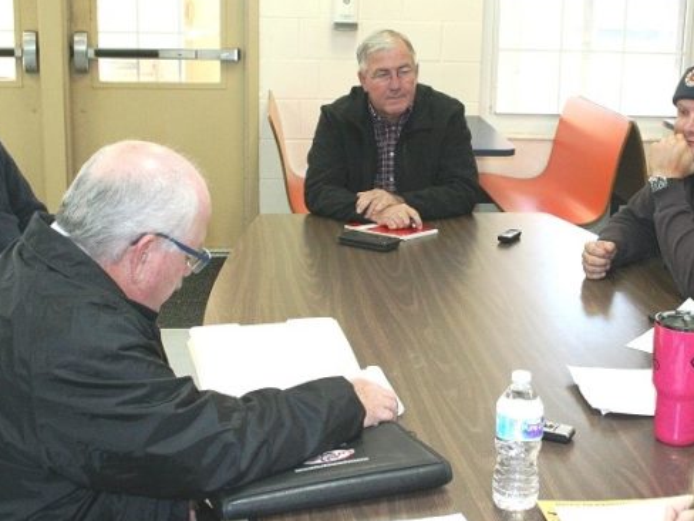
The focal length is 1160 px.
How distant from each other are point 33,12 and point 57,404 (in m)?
4.05

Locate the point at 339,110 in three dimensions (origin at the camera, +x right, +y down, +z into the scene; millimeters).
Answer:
(-26, -505, 3915)

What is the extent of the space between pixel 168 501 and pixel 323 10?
3.76 m

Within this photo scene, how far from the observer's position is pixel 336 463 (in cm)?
165

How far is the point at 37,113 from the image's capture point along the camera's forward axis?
535 cm

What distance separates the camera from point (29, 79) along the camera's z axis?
532cm

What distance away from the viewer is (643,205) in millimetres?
2896

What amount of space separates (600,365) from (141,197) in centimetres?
93

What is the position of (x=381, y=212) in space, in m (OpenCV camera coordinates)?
(0.10, -0.14, 3.34)

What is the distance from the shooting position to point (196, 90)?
17.8 feet

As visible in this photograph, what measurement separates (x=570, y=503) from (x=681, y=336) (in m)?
0.31

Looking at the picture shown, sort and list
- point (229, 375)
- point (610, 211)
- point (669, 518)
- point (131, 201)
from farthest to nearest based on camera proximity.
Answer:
point (610, 211) > point (229, 375) > point (131, 201) > point (669, 518)

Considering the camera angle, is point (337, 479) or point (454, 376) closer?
point (337, 479)

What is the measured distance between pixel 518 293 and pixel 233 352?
0.77 meters

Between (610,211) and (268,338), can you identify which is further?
(610,211)

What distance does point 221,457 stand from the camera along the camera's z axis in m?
1.58

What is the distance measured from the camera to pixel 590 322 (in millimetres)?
2405

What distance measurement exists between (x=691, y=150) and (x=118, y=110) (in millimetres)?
3304

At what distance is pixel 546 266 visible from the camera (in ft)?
9.38

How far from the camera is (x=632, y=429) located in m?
1.85

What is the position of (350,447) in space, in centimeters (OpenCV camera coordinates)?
(1, 28, 171)

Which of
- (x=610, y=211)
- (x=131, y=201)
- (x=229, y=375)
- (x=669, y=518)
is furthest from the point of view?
(x=610, y=211)

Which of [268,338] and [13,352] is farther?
[268,338]
